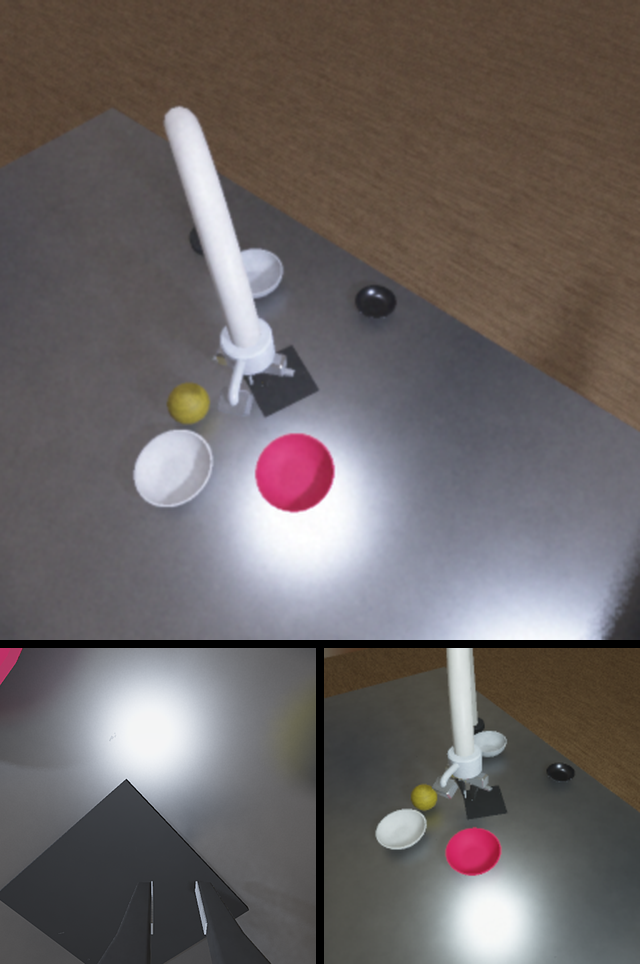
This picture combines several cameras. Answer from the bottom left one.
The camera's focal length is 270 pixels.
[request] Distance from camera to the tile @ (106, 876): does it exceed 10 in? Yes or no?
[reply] no
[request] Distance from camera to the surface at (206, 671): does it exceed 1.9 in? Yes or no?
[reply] yes
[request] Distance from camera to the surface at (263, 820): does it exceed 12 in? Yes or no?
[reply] no
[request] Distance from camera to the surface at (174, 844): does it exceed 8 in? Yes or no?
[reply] no
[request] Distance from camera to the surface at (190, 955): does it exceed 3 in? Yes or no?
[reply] yes
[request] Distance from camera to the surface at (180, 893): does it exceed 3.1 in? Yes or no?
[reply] yes
